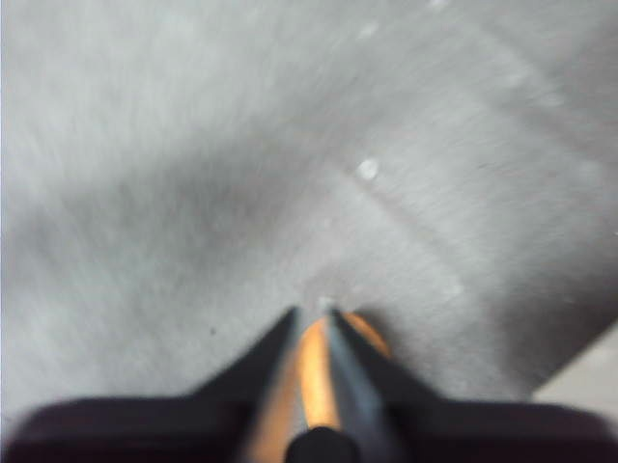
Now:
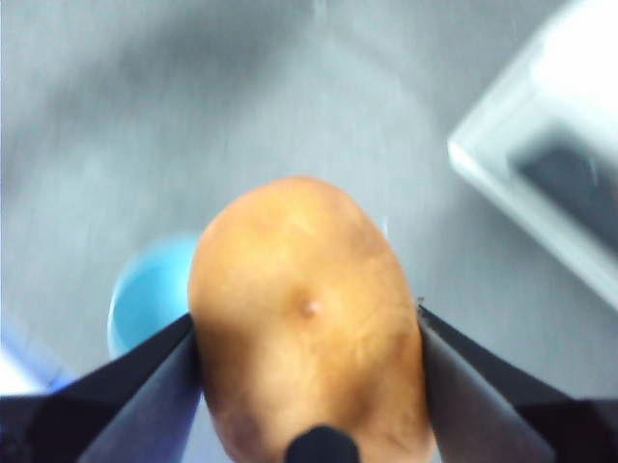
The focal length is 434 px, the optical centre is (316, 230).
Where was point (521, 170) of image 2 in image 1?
out of view
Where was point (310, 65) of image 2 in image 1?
[343, 243]
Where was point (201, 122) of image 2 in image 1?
[188, 294]
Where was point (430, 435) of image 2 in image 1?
moved
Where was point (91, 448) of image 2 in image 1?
on the gripper
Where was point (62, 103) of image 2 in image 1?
[26, 240]
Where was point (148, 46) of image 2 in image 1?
[148, 188]
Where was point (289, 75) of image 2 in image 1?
[313, 252]
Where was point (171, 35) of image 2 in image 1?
[179, 178]
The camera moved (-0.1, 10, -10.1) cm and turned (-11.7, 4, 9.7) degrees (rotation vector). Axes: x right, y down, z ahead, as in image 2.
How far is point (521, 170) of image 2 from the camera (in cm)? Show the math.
In image 1: out of view, so can't triangulate
Estimated depth ≈ 32.4 cm
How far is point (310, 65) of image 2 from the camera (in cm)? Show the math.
In image 1: (343, 243)
Lens distortion: small
Corrected for the turn = (343, 243) rotated by (11.7, -4, -9.7) degrees = (307, 152)
Shift in y = 152 - 65 = 87 px
Pixels from centre = 152 - 230 = -78 px
Depth = (focal length · move down - pixels from centre · move ahead) / shift = (434 · 10 - (-78) · (-10.1)) / 87 = (4340 - 787.8) / 87 = 3552.2 / 87 = 40.8 cm
